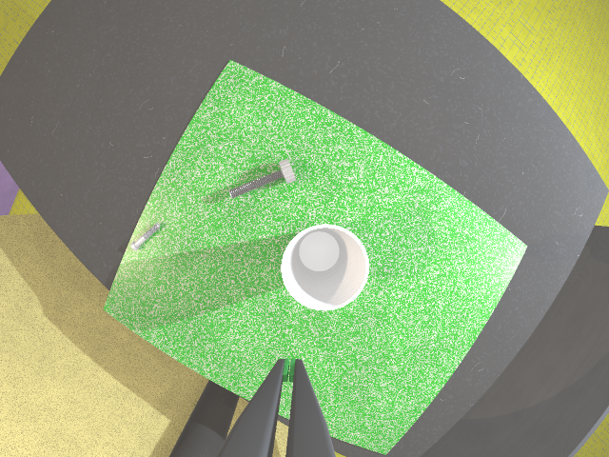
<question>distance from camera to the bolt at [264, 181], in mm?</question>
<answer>It's about 375 millimeters away.</answer>
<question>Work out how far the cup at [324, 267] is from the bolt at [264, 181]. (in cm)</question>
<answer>13.1 centimeters</answer>
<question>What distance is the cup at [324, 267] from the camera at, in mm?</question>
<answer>397 millimeters.</answer>
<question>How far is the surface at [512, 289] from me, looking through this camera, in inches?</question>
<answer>Close to 16.1 inches.</answer>
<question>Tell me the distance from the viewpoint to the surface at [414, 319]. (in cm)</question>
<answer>I'd estimate 40.8 centimeters.</answer>
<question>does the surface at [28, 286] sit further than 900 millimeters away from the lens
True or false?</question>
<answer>False.</answer>
